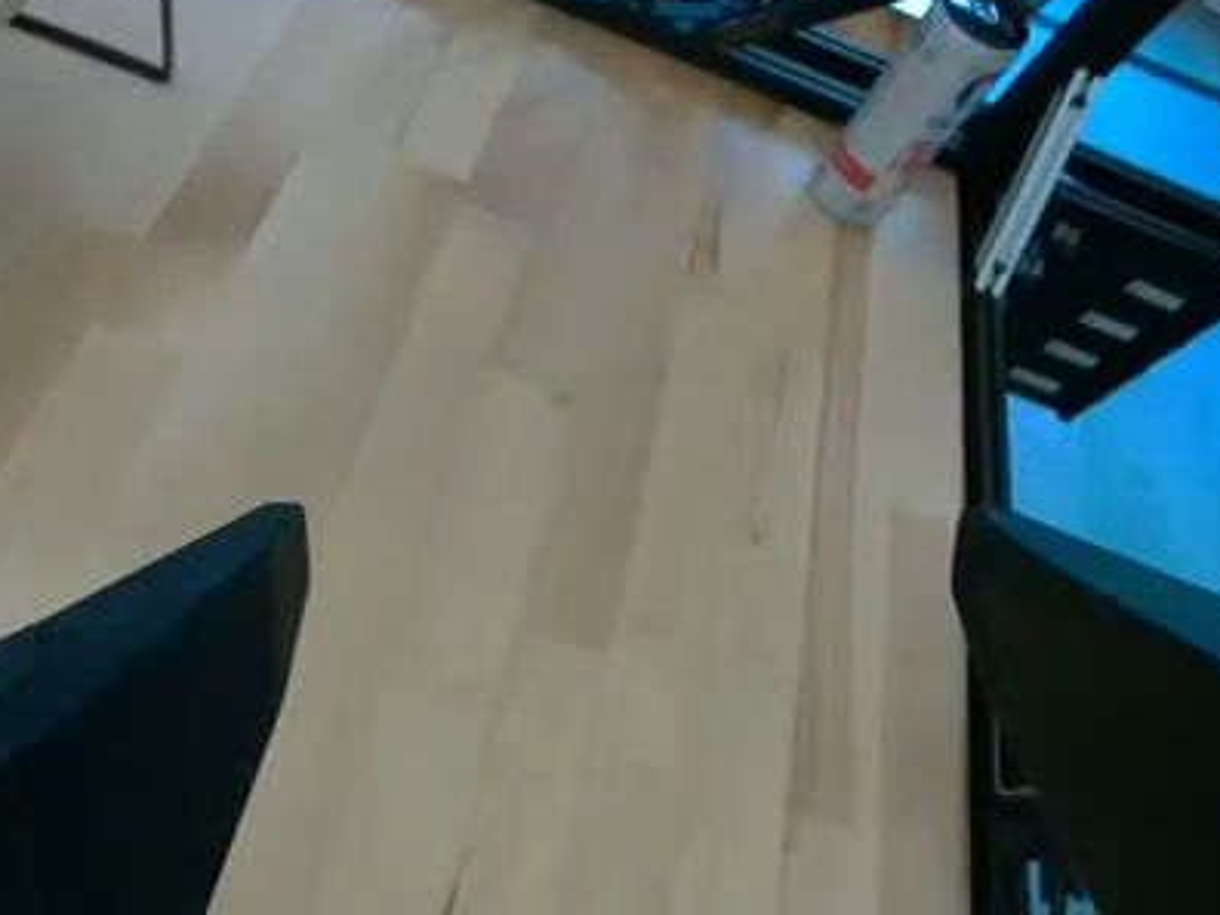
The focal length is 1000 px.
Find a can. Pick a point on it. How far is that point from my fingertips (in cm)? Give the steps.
Where the fingertips would meet: pixel (628, 545), depth ≈ 11.0 cm
Can: pixel (962, 50), depth ≈ 54.9 cm
Forward = object depth − fingertip depth = 54.9 − 11.0 = 43.9 cm
Right of the fingertips ≈ 22.6 cm
Down from the fingertips ≈ -19.6 cm
Distance = √(forward² + right² + down²) = √(43.9² + 22.6² + (-19.6)²) = 53.1 cm
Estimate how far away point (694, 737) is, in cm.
45.0
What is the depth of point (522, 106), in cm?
63.6
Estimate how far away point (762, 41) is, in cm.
68.4
